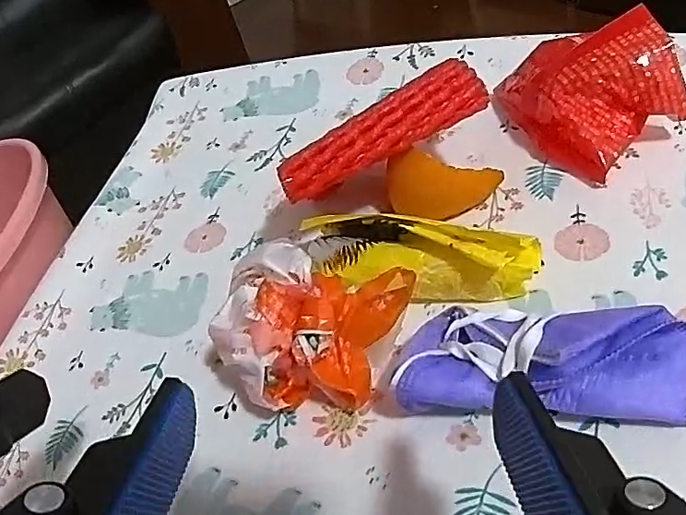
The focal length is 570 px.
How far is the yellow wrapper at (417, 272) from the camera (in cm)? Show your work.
True size ~ 3.1 cm
Edges: (414, 301), (425, 220)
Apparent size = sqrt((425 - 414)**2 + (301 - 220)**2) = 82 px
Depth = focal length * true size / apparent size = 570 * 3.1 / 82 = 21.5 cm
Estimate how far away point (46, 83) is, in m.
1.06
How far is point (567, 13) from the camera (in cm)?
133.2
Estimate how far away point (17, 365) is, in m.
0.24
